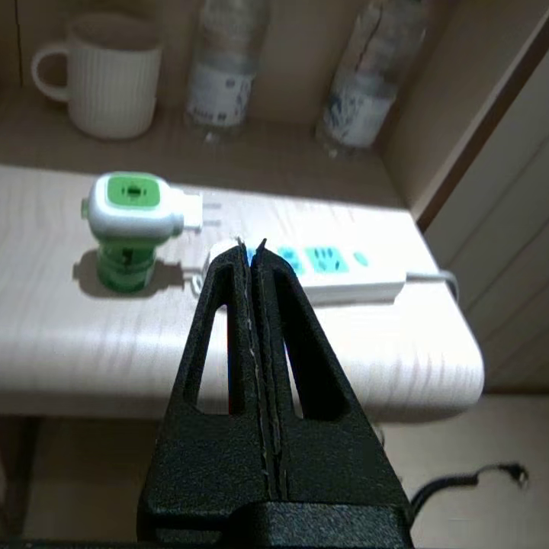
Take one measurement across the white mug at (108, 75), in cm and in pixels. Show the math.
Real size ≈ 12.4 cm
Edge pixels: (31, 66), (157, 82)
Apparent size = √((157 - 31)² + (82 - 66)²) = 127 px
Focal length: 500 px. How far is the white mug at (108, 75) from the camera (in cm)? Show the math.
Distance = focal length · real size / apparent size = 500 · 12.4 / 127 = 48.8 cm
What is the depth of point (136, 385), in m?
0.349
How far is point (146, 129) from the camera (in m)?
0.530
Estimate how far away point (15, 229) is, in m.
0.403
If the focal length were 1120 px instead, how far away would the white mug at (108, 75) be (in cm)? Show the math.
Distance = focal length · real size / apparent size = 1120 · 12.4 / 127 = 109.4 cm
